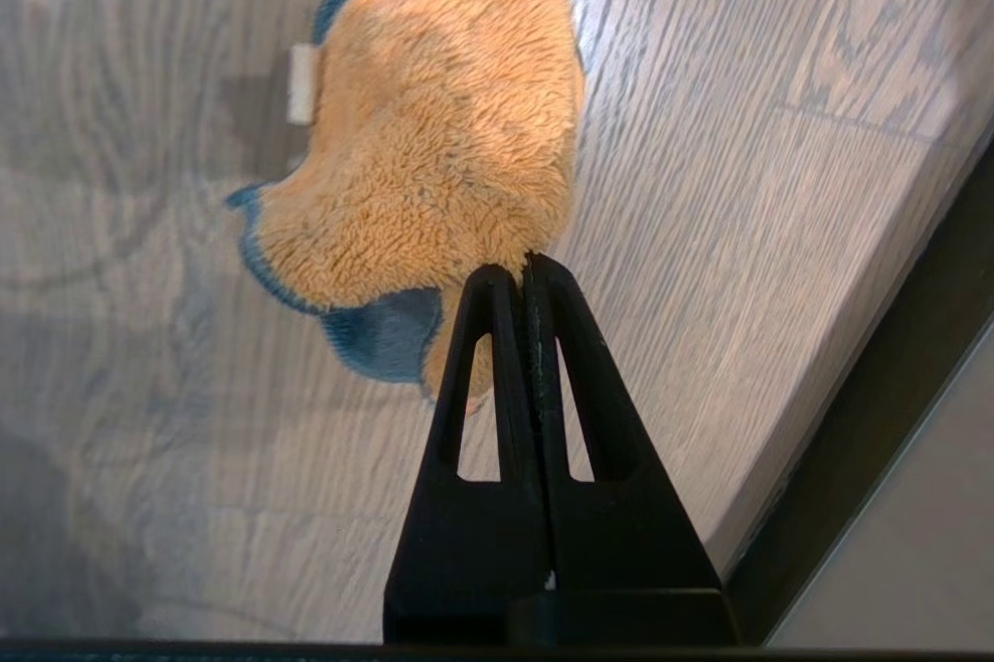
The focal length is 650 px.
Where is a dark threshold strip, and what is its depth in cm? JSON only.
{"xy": [937, 340], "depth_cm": 34.8}
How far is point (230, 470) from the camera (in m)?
0.386
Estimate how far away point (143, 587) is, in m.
0.419
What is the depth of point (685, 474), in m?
0.445
